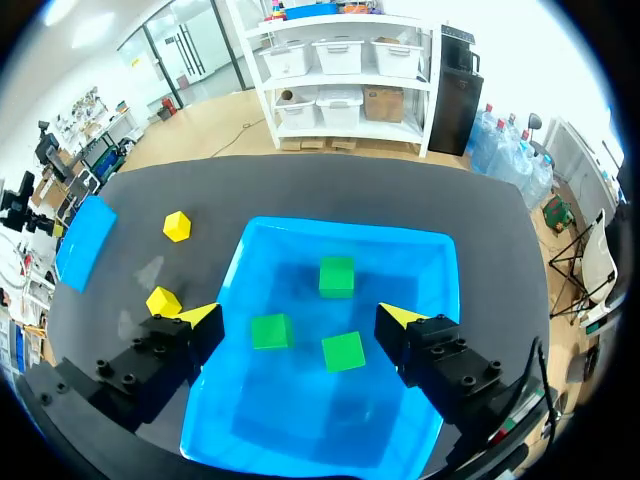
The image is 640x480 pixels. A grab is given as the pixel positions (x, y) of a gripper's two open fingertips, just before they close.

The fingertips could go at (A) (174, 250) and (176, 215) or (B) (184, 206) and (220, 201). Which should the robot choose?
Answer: A

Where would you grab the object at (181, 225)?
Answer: [[169, 248], [192, 213]]

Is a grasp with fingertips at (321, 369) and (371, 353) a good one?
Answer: Yes

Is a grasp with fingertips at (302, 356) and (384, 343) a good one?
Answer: Yes

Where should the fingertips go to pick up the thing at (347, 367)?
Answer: [[315, 358], [372, 345]]

